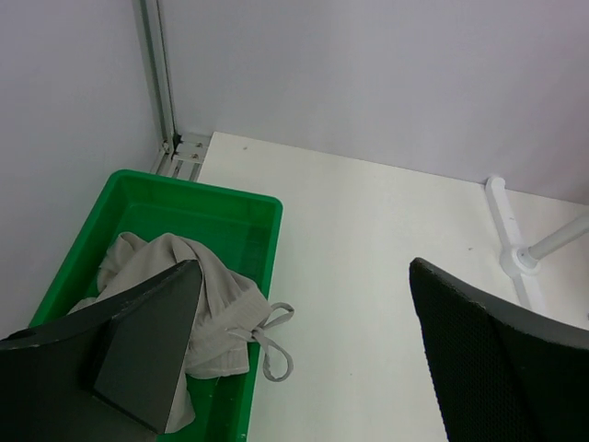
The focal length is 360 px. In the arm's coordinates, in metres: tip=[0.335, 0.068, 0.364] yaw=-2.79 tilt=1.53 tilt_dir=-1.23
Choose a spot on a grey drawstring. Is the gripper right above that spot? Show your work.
Grey drawstring: at (256, 335)
Going straight down, the gripper lands at: (254, 416)
Offset right in the image ≈ -0.007 m
Offset up in the image ≈ 0.064 m
Image right, in the arm's axes = (cos(yaw), sin(yaw)) = (cos(-2.79), sin(-2.79)) = (-0.939, -0.344)
Image up, in the arm's axes = (-sin(yaw), cos(yaw)) = (0.344, -0.939)
Move = offset right × image right + offset up × image up = -0.007 × (-0.939, -0.344) + 0.064 × (0.344, -0.939) = (0.029, -0.058) m
Target = tip + move = (0.335, 0.068) + (0.029, -0.058) = (0.364, 0.010) m
Distance to move = √(0.029² + (-0.058)²) = 0.065 m
Lined up (within 0.02 m)? 0.065 ≥ 0.02, so no
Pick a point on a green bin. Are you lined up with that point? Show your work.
Green bin: at (236, 223)
Going straight down, the gripper lands at: (254, 416)
Offset right in the image ≈ -0.050 m
Offset up in the image ≈ 0.263 m
Image right, in the arm's axes = (cos(yaw), sin(yaw)) = (cos(-2.79), sin(-2.79)) = (-0.939, -0.344)
Image up, in the arm's axes = (-sin(yaw), cos(yaw)) = (0.344, -0.939)
Move = offset right × image right + offset up × image up = -0.050 × (-0.939, -0.344) + 0.263 × (0.344, -0.939) = (0.137, -0.230) m
Target = tip + move = (0.335, 0.068) + (0.137, -0.230) = (0.472, -0.162) m
Distance to move = √(0.137² + (-0.230)²) = 0.268 m
Lined up (within 0.02 m)? 0.268 ≥ 0.02, so no
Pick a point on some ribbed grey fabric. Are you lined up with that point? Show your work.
Ribbed grey fabric: at (234, 312)
Going straight down, the gripper lands at: (254, 416)
Offset right in the image ≈ -0.033 m
Offset up in the image ≈ 0.081 m
Image right, in the arm's axes = (cos(yaw), sin(yaw)) = (cos(-2.79), sin(-2.79)) = (-0.939, -0.344)
Image up, in the arm's axes = (-sin(yaw), cos(yaw)) = (0.344, -0.939)
Move = offset right × image right + offset up × image up = -0.033 × (-0.939, -0.344) + 0.081 × (0.344, -0.939) = (0.059, -0.065) m
Target = tip + move = (0.335, 0.068) + (0.059, -0.065) = (0.394, 0.003) m
Distance to move = √(0.059² + (-0.065)²) = 0.088 m
Lined up (within 0.02 m)? 0.088 ≥ 0.02, so no
